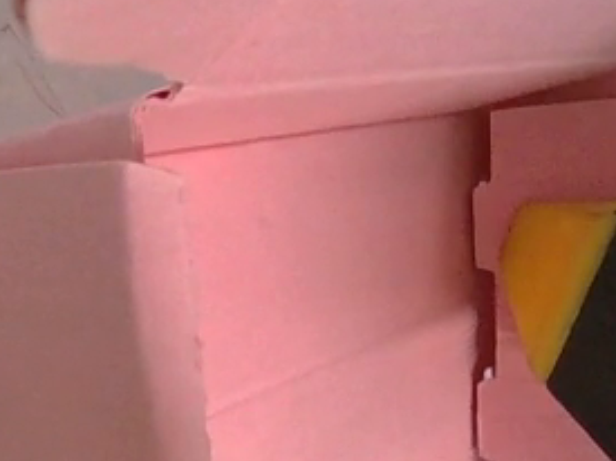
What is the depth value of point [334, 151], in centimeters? It's about 16.5 cm away.
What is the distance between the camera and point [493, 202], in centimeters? Estimated at 20.5 cm.
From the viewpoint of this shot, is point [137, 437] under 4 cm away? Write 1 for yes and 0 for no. 0
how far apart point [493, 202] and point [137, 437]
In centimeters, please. About 14.3 cm apart.
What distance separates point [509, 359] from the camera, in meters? Roughly 0.208 m from the viewpoint.
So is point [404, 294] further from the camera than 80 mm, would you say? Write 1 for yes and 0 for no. 1
